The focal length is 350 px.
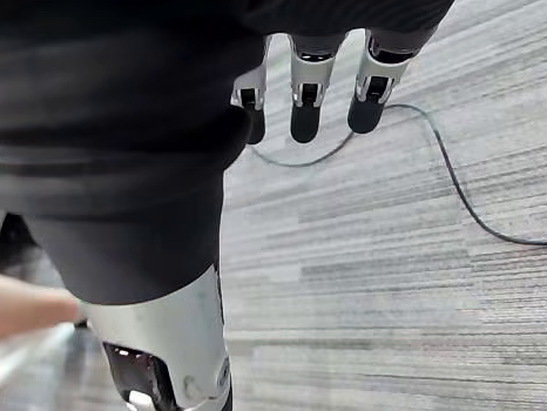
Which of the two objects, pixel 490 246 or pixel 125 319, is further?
pixel 490 246

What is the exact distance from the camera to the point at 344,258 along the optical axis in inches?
25.59

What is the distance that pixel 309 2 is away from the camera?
0.070 metres

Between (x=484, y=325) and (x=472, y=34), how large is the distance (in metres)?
0.500

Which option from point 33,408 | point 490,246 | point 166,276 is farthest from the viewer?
point 33,408

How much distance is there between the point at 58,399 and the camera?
92.2cm

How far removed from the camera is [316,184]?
72.9 centimetres

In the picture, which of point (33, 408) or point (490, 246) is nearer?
point (490, 246)

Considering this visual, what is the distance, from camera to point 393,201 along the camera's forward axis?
640 mm

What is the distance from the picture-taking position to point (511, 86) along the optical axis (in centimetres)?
60.6

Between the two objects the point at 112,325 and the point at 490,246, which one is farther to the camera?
the point at 490,246

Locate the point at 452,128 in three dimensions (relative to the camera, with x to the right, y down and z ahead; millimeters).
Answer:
(306, -132, 631)

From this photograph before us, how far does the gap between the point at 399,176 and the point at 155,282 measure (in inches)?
25.20

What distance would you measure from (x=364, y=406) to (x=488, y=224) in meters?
0.339

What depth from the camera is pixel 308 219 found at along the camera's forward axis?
0.713 metres

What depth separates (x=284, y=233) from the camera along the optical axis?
731mm

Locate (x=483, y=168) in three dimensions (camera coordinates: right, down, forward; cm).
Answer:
(33.2, -5.9, 58.6)

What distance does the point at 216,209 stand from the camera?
0.232 feet

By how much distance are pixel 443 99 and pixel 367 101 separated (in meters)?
0.575

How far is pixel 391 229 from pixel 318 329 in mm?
217

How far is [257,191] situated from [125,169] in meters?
0.756

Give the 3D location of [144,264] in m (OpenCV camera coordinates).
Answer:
(-0.023, 0.011, 0.061)

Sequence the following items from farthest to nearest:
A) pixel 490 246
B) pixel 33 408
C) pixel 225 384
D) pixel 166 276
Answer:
1. pixel 33 408
2. pixel 490 246
3. pixel 225 384
4. pixel 166 276
